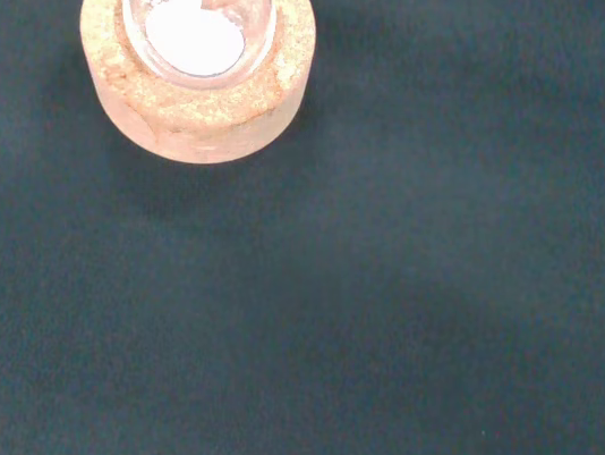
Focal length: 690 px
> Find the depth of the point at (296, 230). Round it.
Close to 10 inches.
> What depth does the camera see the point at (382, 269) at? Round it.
Estimated at 10 inches.
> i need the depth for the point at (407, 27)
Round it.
Roughly 11 inches from the viewpoint.
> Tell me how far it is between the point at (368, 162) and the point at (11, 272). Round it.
Roughly 5 inches in a straight line.
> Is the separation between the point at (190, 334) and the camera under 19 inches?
Yes.
